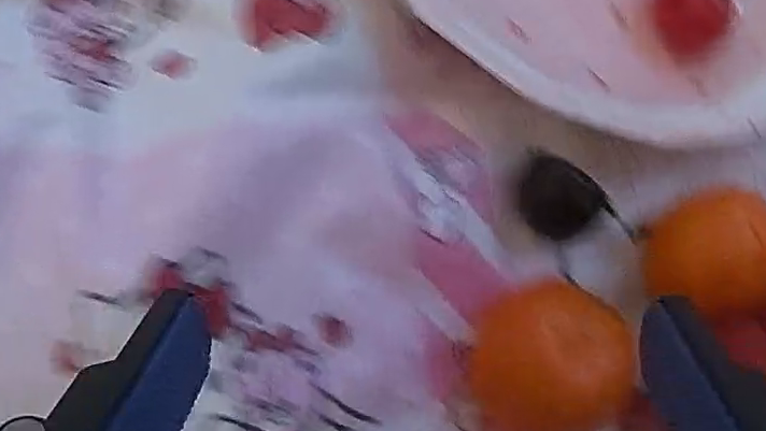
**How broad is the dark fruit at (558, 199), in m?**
0.024 m

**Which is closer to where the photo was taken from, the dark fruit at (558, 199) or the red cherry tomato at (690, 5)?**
the dark fruit

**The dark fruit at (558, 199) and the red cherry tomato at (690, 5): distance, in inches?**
3.3 in

